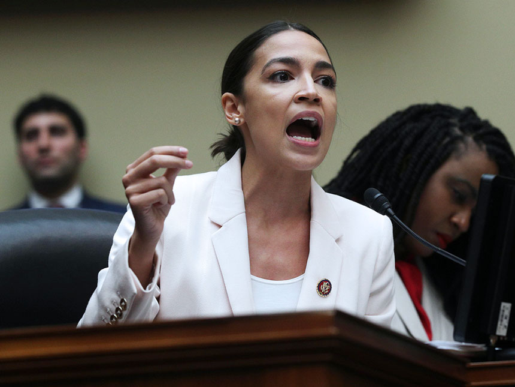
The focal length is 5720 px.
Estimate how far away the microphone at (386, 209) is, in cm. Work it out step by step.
Edges: (364, 192), (464, 266)
True size across the view ~ 15.1 cm
Size in the image = sqrt((464 - 364)**2 + (266 - 192)**2) = 124 px
Depth = focal length * true size / size in the image = 5720 * 15.1 / 124 = 696.5 cm
